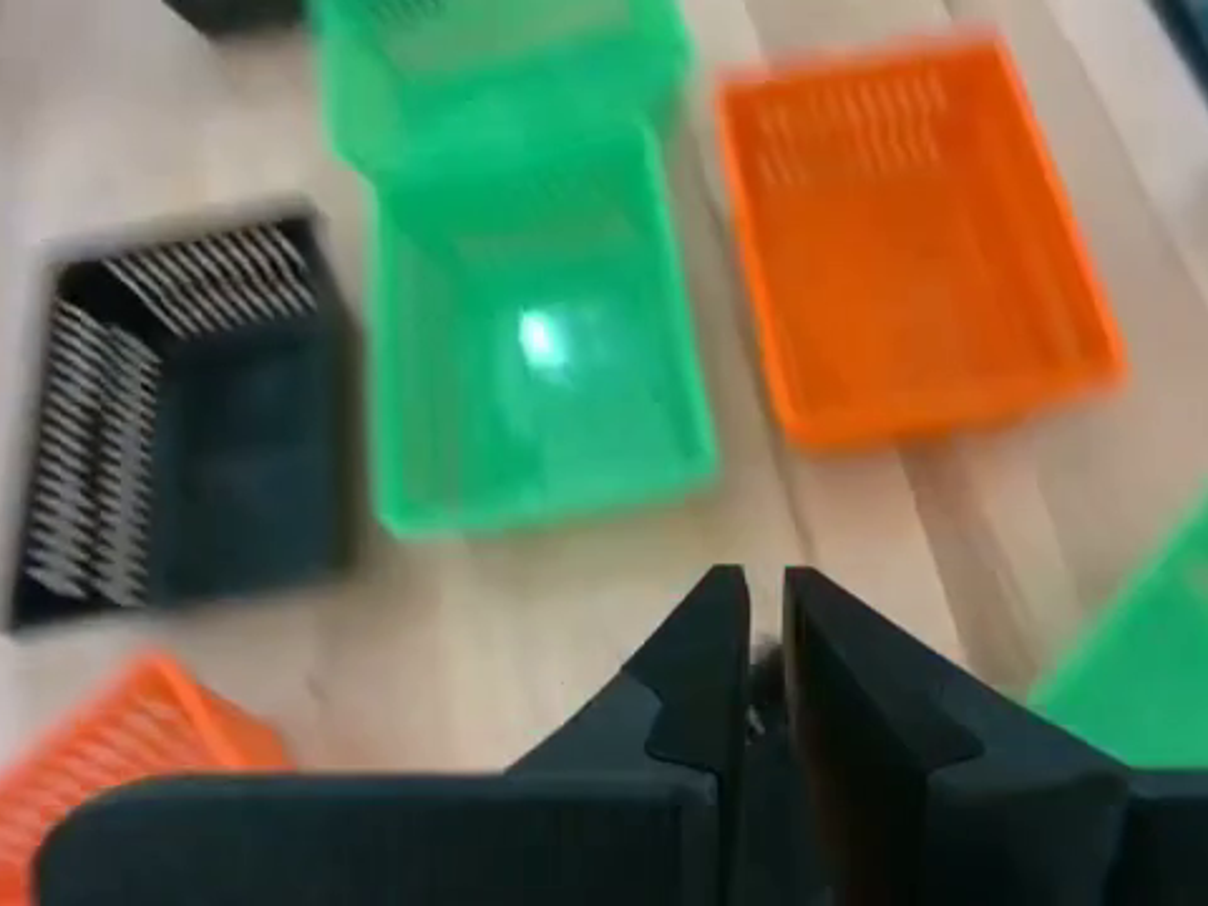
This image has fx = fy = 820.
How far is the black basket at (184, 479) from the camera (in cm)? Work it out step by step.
Physical size ≈ 14.6 cm
Edges: (144, 241), (196, 597)
Size in pixels = sqrt((196 - 144)^2 + (597 - 241)^2) = 360 px
Depth = focal length * physical size / size in pixels = 820 * 14.6 / 360 = 33.3 cm
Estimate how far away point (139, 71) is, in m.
0.43
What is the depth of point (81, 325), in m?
0.33
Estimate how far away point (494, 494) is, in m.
0.33
